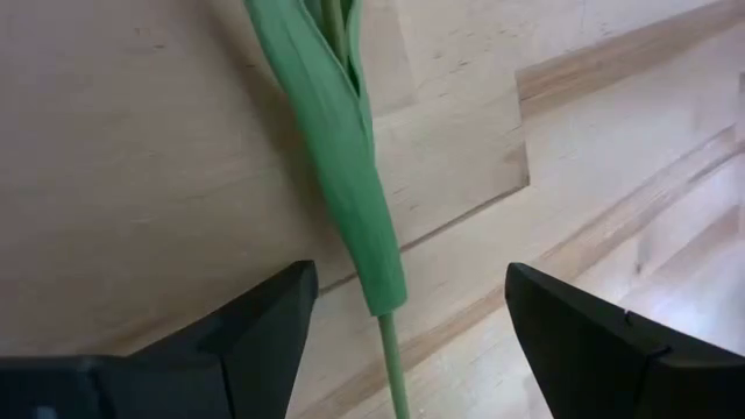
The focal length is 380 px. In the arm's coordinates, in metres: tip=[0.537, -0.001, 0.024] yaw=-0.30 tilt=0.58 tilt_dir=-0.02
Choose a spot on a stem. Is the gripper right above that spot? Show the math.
Stem: at (387, 324)
Spot straight below the gripper: (410, 278)
Error right in the image ≈ -0.006 m
Error up in the image ≈ -0.014 m
Image right, in the arm's axes = (cos(yaw), sin(yaw)) = (cos(-0.30), sin(-0.30)) = (0.955, -0.296)
Image up, in the arm's axes = (-sin(yaw), cos(yaw)) = (0.296, 0.955)
Move = error right × image right + error up × image up = -0.006 × (0.955, -0.296) + (-0.014) × (0.296, 0.955) = (-0.010, -0.012) m
New position = tip + move = (0.537, -0.001) + (-0.010, -0.012) = (0.527, -0.013) m
Distance to move = √((-0.010)² + (-0.012)²) = 0.016 m
Lined up (within 0.02 m)? 0.016 < 0.02, so yes
